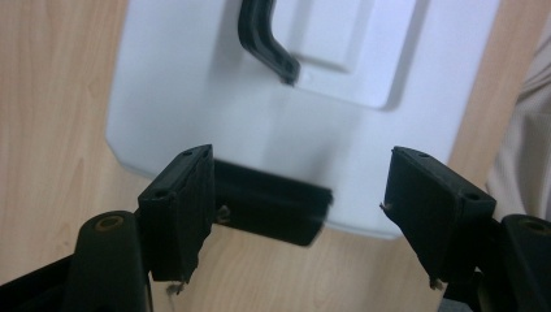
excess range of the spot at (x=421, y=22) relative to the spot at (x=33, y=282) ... 8 centimetres
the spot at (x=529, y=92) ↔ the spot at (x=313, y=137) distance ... 33 centimetres
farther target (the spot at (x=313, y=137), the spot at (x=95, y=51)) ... the spot at (x=95, y=51)
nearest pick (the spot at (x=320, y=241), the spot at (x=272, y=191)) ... the spot at (x=272, y=191)
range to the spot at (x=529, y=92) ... 32 centimetres
